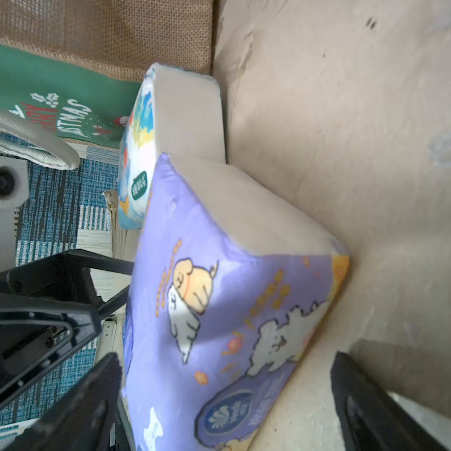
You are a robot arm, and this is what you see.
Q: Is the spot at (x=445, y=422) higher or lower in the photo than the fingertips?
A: Lower
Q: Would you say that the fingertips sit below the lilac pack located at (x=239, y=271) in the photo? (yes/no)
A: Yes
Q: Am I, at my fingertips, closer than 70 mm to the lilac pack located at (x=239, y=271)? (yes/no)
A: Yes
